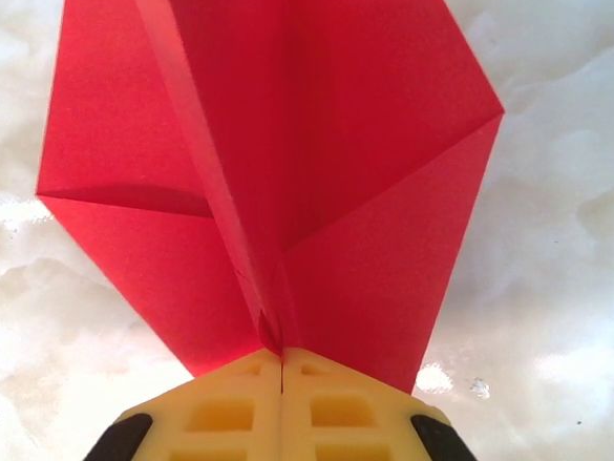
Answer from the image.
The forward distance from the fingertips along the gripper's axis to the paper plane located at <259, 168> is 33 mm.
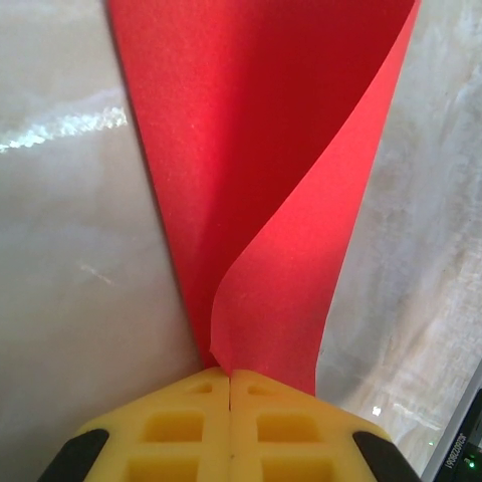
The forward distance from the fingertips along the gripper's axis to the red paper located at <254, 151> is 15 mm.
